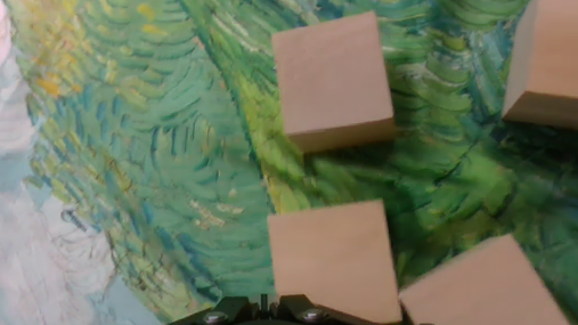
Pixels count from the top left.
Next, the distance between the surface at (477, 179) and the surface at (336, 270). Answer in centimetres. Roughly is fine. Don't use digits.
eleven centimetres
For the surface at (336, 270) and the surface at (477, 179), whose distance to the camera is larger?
the surface at (477, 179)
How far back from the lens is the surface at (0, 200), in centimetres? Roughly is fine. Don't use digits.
thirty-seven centimetres
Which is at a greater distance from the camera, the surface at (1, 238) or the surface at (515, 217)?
the surface at (1, 238)
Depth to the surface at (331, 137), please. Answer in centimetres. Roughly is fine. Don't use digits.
twenty-nine centimetres
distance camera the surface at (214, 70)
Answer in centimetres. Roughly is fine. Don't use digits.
thirty-five centimetres
